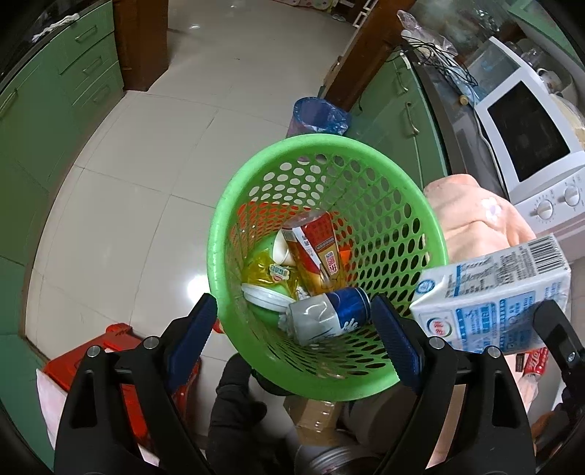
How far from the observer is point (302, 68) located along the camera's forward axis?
1.39 meters

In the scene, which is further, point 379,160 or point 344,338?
point 344,338

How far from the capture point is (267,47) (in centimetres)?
138.9

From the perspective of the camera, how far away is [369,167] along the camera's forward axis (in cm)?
25.8

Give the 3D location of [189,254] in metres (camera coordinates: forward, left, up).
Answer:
(0.825, 0.417, -0.073)

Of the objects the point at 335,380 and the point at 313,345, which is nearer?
the point at 335,380

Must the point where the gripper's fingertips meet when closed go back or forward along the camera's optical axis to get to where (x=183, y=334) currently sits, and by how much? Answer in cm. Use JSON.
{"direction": "back", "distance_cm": 5.4}

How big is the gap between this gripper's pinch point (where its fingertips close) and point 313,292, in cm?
22.1

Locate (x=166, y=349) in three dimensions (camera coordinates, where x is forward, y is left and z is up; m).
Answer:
(0.068, 0.049, -0.043)

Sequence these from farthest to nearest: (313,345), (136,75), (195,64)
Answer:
(195,64) → (136,75) → (313,345)

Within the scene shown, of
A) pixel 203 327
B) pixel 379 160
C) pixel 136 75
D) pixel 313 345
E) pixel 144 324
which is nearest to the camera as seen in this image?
pixel 203 327

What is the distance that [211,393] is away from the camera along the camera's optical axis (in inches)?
27.11

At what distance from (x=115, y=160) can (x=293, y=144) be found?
110.2 centimetres

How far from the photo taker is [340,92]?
91.4cm

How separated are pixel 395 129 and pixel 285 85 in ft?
3.54

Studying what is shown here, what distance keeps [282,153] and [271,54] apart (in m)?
1.80

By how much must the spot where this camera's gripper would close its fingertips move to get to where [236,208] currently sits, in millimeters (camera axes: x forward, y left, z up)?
(52, 48, 58)

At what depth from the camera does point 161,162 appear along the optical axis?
2.893 feet

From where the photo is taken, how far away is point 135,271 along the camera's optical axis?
2.408 ft

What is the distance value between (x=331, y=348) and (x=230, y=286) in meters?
0.18

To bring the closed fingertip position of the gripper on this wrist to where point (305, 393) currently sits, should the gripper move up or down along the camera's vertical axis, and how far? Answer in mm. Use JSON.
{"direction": "down", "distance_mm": 91}

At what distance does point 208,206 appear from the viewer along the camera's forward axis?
35.43 inches

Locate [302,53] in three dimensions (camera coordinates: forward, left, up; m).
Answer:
(1.487, -0.065, 1.590)

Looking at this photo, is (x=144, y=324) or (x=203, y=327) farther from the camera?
(x=144, y=324)

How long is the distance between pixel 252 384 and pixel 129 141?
1279 millimetres

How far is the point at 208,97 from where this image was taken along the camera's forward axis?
1061 mm

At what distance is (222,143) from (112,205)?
24.14 inches
